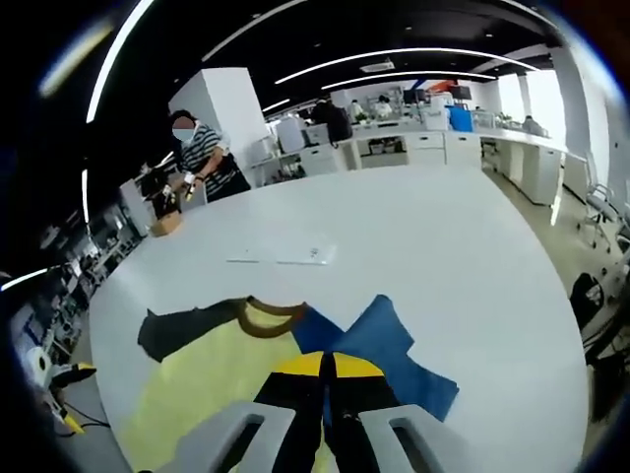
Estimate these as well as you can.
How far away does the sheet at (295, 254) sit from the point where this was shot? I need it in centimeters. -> It's roughly 44.6 cm from the lens.
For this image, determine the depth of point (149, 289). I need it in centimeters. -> It's 53.5 cm away.
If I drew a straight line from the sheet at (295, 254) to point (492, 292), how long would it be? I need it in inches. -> My estimate is 15.0 in.
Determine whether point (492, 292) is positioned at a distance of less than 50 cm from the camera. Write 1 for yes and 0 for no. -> 1
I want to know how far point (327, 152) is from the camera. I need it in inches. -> About 78.9 in from the camera.
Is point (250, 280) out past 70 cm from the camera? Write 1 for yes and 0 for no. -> 0
